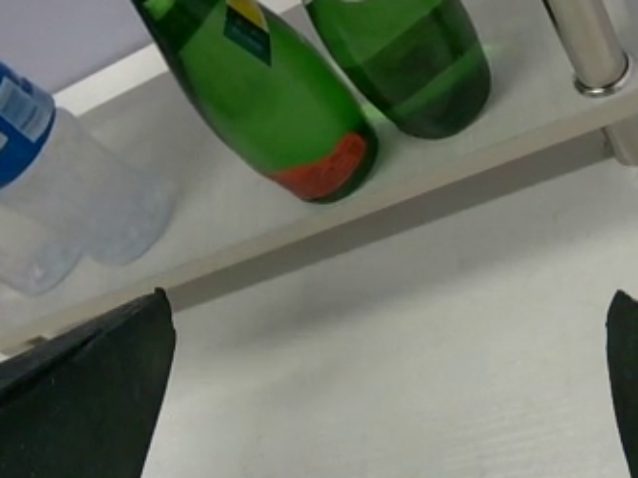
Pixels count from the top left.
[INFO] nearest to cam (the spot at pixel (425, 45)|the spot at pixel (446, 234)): The spot at pixel (425, 45)
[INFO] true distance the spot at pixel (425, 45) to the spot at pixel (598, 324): 6.3 in
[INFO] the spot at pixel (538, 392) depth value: 14.3 in
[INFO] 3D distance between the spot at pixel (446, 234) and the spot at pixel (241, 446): 6.8 in
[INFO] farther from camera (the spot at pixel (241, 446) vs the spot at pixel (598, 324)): The spot at pixel (241, 446)
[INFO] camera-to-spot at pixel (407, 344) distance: 16.7 in
